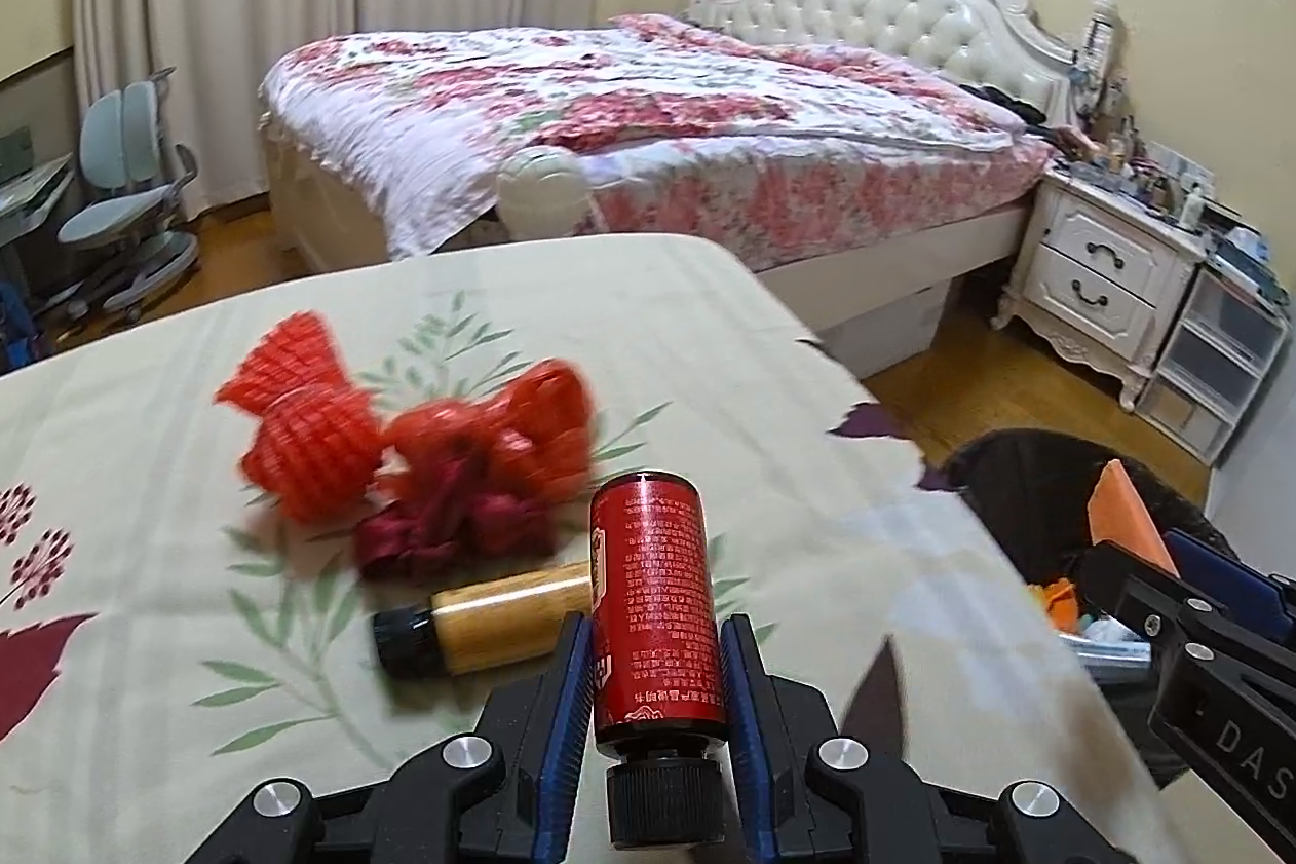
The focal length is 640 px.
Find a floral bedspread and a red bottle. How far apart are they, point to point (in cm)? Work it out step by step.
Floral bedspread: at (779, 155), depth ≈ 78.9 cm
Red bottle: at (659, 716), depth ≈ 9.6 cm
Gap across the image ≈ 51.3 cm
Depth gap = 78.9 - 9.6 = 69.3 cm
Total distance = √(gap across the image² + depth gap²) = √(51.3² + 69.3²) = 86.2 cm
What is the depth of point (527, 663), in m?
0.174
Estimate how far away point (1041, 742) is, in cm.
16.8
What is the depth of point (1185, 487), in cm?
128.6
